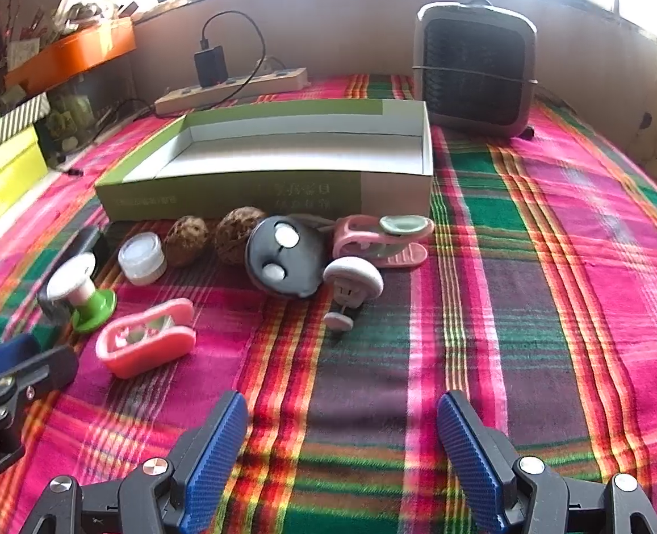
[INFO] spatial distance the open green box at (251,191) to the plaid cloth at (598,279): 20.8 centimetres
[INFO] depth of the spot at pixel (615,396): 10.4 centimetres
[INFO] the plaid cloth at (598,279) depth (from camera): 15.6 centimetres
